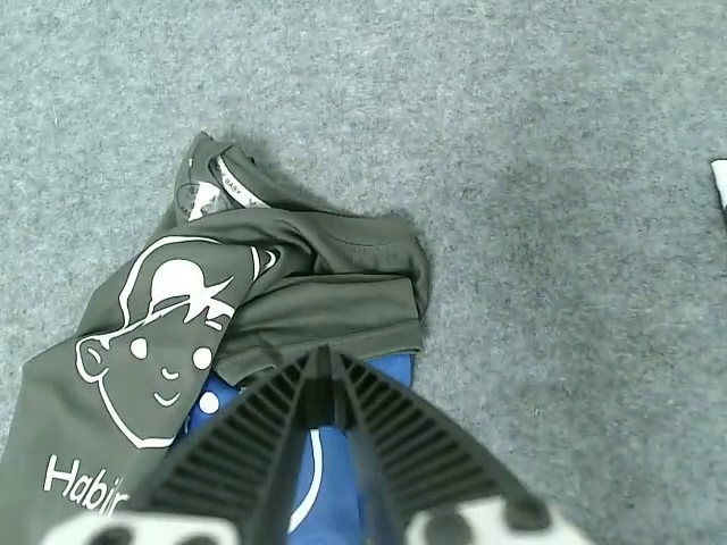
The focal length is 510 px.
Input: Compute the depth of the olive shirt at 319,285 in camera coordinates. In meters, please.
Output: Around 0.288 meters
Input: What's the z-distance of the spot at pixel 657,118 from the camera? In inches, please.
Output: Around 12.3 inches
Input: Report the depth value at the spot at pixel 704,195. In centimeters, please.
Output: Around 30.0 centimeters
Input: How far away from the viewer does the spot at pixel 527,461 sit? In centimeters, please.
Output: Around 28.8 centimeters
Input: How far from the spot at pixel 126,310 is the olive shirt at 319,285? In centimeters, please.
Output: Around 12.2 centimeters
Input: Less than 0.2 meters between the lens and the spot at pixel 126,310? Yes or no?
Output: No
